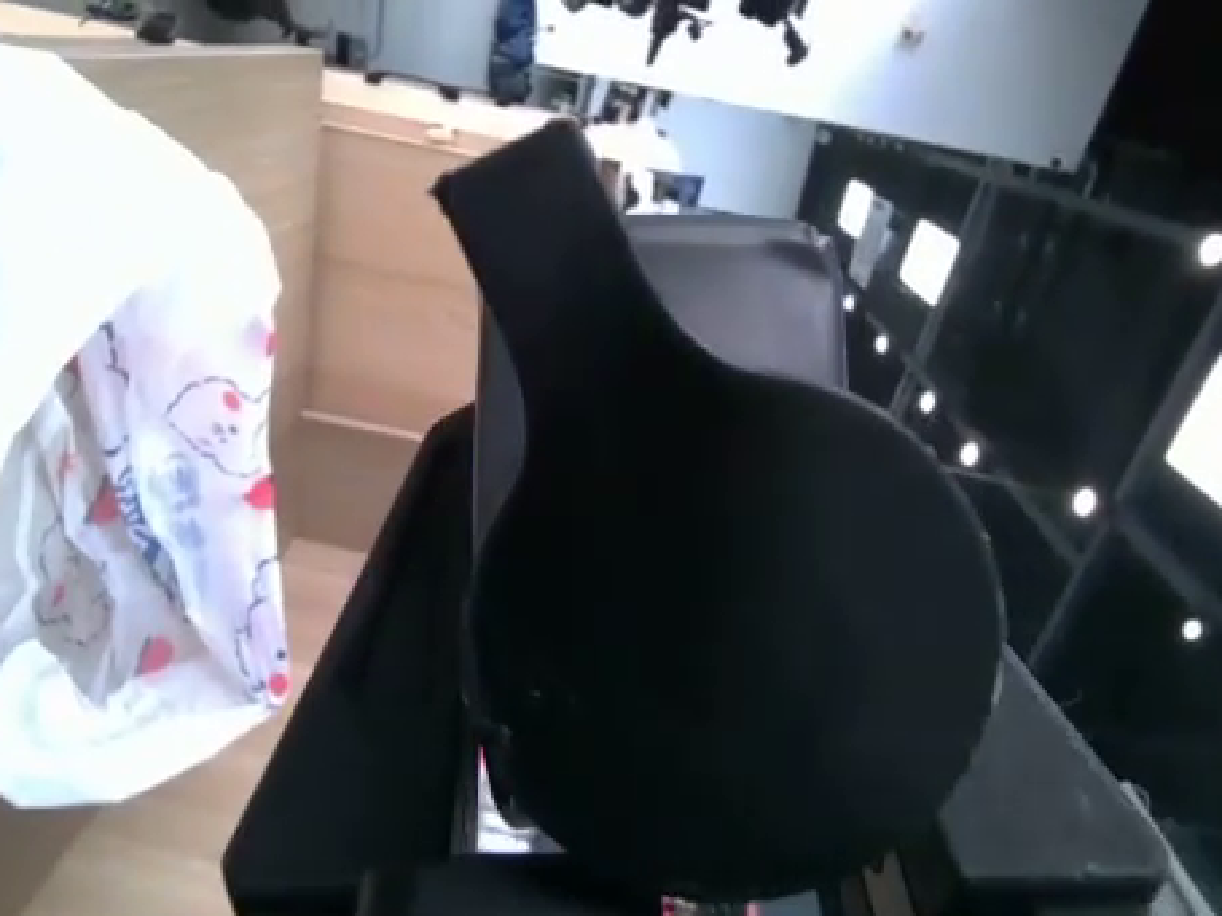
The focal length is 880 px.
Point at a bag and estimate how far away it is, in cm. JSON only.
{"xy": [71, 487], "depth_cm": 47.2}
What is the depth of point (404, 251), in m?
0.807
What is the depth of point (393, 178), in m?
0.785
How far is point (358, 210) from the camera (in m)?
0.797
